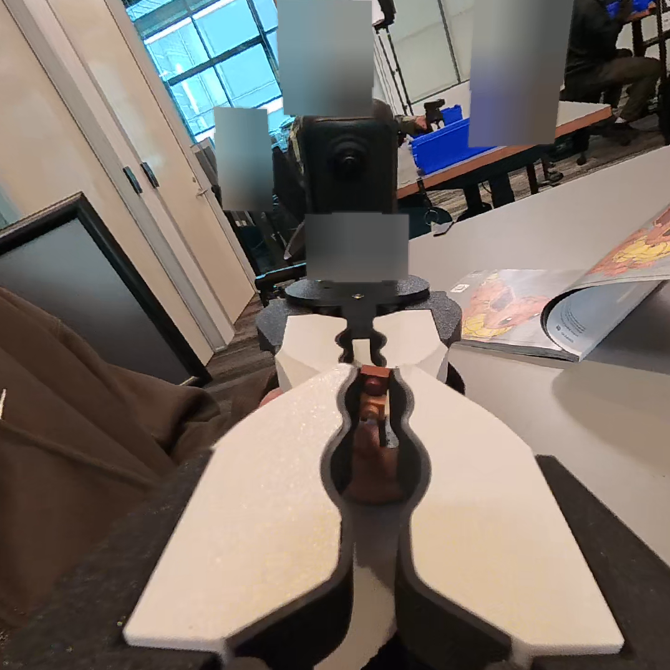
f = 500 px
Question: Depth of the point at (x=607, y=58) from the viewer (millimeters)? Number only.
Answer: 3563

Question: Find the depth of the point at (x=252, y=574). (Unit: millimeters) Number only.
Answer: 69

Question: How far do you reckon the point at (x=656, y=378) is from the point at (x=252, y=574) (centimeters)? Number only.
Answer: 29.3

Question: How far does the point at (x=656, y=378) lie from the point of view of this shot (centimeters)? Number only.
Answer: 28.0

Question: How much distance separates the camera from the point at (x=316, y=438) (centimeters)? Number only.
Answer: 9.8

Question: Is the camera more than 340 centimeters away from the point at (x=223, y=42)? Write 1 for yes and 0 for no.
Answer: 1

